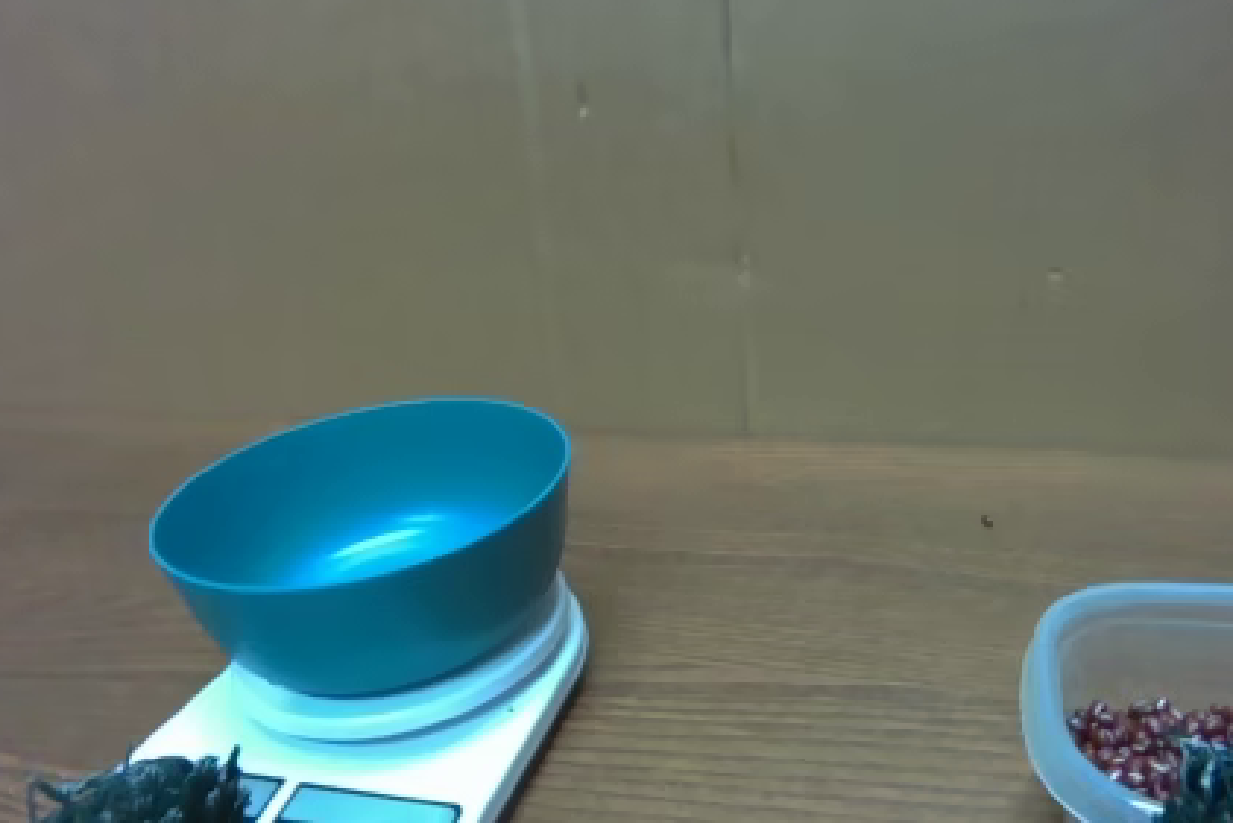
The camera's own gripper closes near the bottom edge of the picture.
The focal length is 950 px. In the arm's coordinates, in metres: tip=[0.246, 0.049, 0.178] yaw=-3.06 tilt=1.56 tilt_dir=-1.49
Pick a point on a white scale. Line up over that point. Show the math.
White scale: at (382, 777)
Going straight down, the gripper lands: below the image
Error right in the image ≈ -0.129 m
Error up in the image ≈ 0.190 m
Image right, in the arm's axes = (cos(yaw), sin(yaw)) = (cos(-3.06), sin(-3.06)) = (-0.997, -0.082)
Image up, in the arm's axes = (-sin(yaw), cos(yaw)) = (0.082, -0.997)
Move = error right · image right + error up · image up = -0.129 · (-0.997, -0.082) + 0.190 · (0.082, -0.997) = (0.144, -0.179) m
Target = tip + move = (0.246, 0.049) + (0.144, -0.179) = (0.390, -0.130) m
Distance to move = √(0.144² + (-0.179)²) = 0.230 m
Lined up before the move (within 0.02 m)? 0.230 ≥ 0.02, so no
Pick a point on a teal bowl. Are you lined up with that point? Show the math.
Teal bowl: at (355, 543)
Going straight down, the gripper lands: below the image
Error right in the image ≈ -0.179 m
Error up in the image ≈ 0.324 m
Image right, in the arm's axes = (cos(yaw), sin(yaw)) = (cos(-3.06), sin(-3.06)) = (-0.997, -0.082)
Image up, in the arm's axes = (-sin(yaw), cos(yaw)) = (0.082, -0.997)
Move = error right · image right + error up · image up = -0.179 · (-0.997, -0.082) + 0.324 · (0.082, -0.997) = (0.205, -0.308) m
Target = tip + move = (0.246, 0.049) + (0.205, -0.308) = (0.451, -0.259) m
Distance to move = √(0.205² + (-0.308)²) = 0.370 m
Lined up (within 0.02 m)? 0.370 ≥ 0.02, so no
